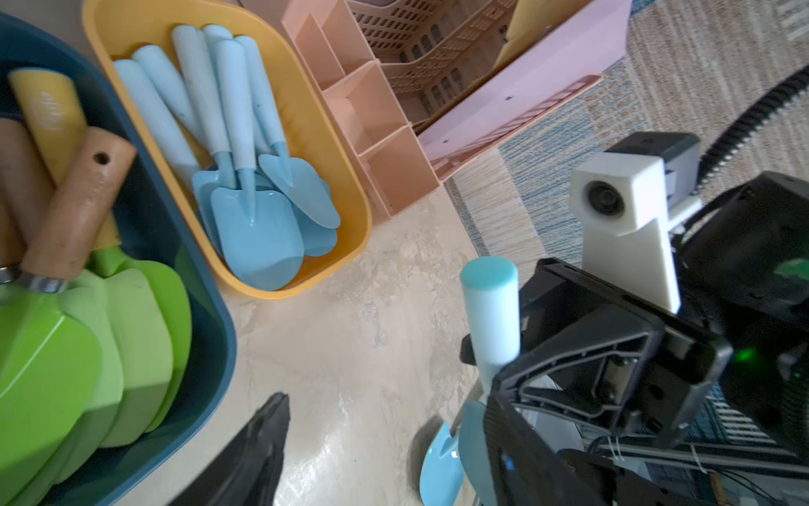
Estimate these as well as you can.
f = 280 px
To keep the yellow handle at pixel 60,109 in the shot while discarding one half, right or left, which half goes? right
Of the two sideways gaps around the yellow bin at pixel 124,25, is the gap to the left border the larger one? no
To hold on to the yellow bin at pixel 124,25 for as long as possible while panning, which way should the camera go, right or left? left
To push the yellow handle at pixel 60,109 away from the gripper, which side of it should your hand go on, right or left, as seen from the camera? right
